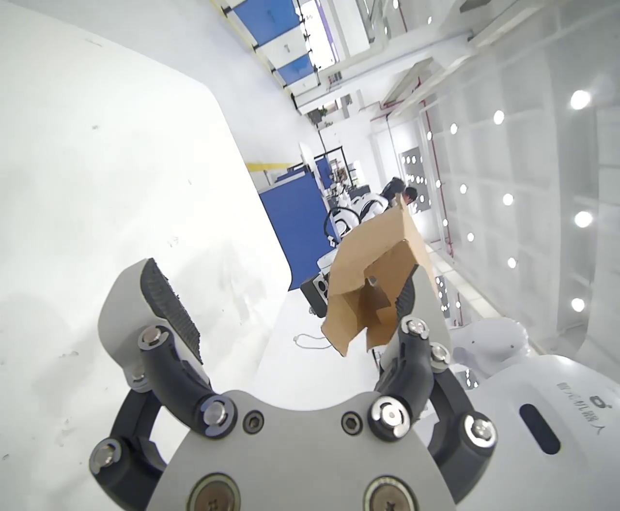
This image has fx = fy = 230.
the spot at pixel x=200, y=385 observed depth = 70 millimeters
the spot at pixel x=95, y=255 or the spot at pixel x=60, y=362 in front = The spot at pixel x=60, y=362
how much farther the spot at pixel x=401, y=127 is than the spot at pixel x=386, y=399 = 6240 millimeters
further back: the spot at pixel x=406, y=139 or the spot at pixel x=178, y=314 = The spot at pixel x=406, y=139
